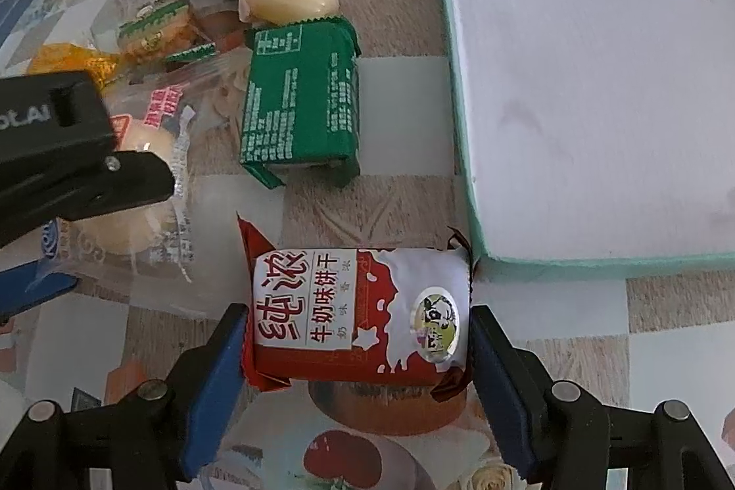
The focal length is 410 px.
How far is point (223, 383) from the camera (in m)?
0.088
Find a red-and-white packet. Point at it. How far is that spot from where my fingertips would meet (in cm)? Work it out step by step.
Where the fingertips would meet: at (357, 315), depth ≈ 12.9 cm
Red-and-white packet: at (331, 314), depth ≈ 11.3 cm
Forward = object depth − fingertip depth = 11.3 − 12.9 = -1.6 cm
Right of the fingertips ≈ -0.8 cm
Down from the fingertips ≈ -0.5 cm
Distance = √(forward² + right² + down²) = √((-1.6)² + (-0.8)² + (-0.5)²) = 1.9 cm
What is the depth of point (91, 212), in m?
0.099
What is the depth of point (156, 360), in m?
0.142
